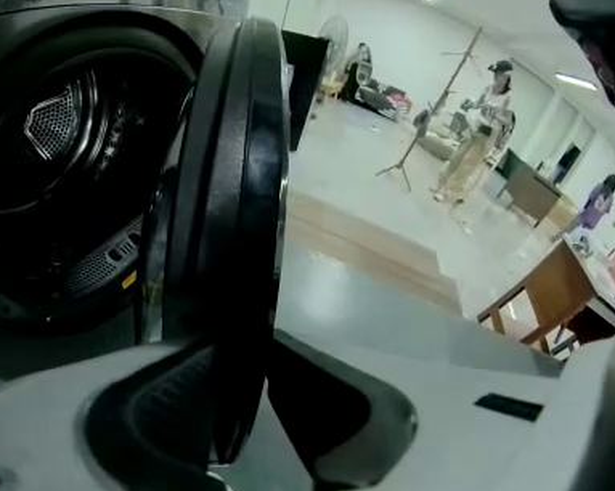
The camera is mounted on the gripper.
Tell me the distance between the camera and the point at 463,236. In cm, please.
Answer: It's 229 centimetres away.
Depth check: which is nearer the camera, the point at 411,162 or the point at 400,129?
Answer: The point at 411,162 is in front.
How far into the scene is the point at 302,121, counting from the camera? In cm, please.
Answer: It's 211 centimetres away.
Would you say the point at 329,114 lies more than 900 centimetres from where the camera is? Answer yes or no.
Answer: No
Estimate how far from the lens the point at 338,201 is. In cm, please.
Answer: Estimated at 195 centimetres.
